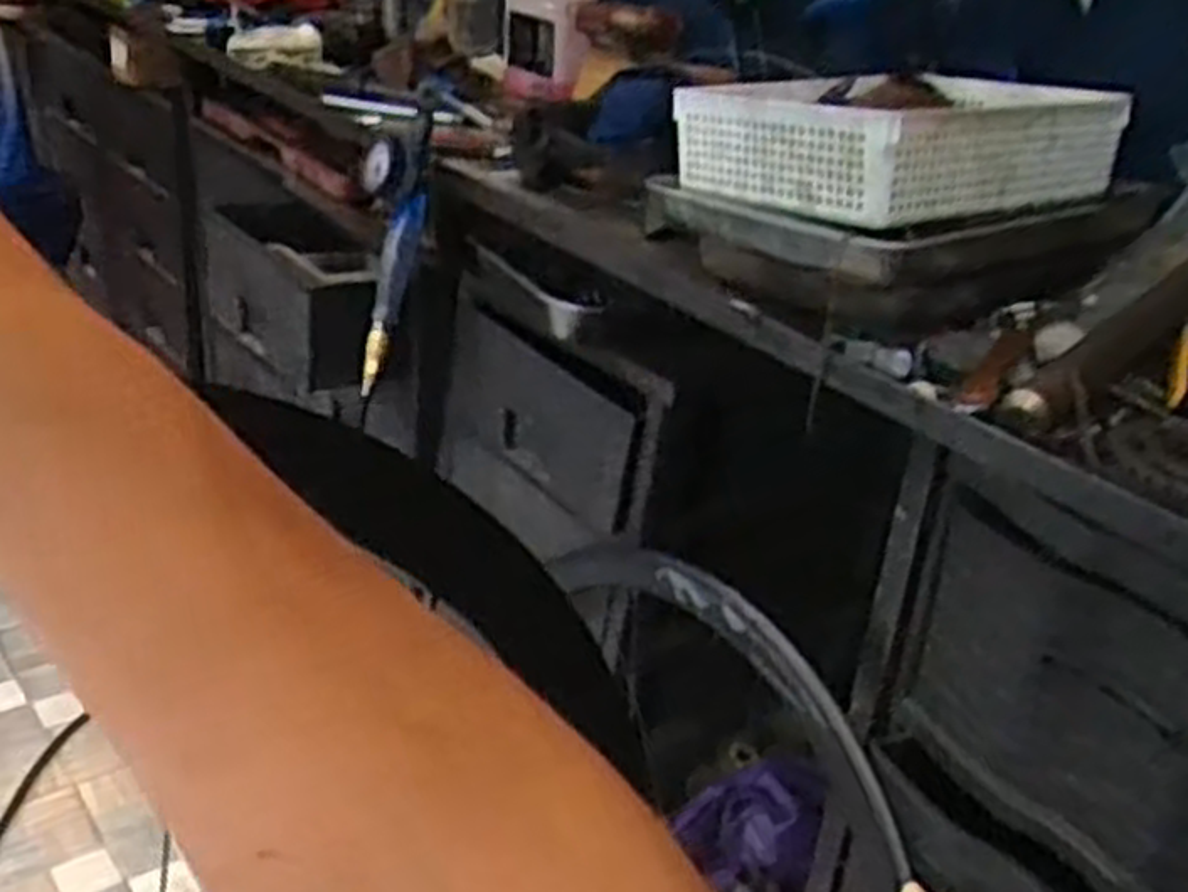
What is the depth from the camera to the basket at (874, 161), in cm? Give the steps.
Edges: (677, 161), (1120, 144)
Real size parallel to the image plane ≈ 39.1 cm
Apparent size = √((1120 - 677)² + (161 - 144)²) = 443 px
Focal length ≈ 1220 px
Depth = focal length × real size / apparent size = 1220 × 39.1 / 443 = 107.7 cm
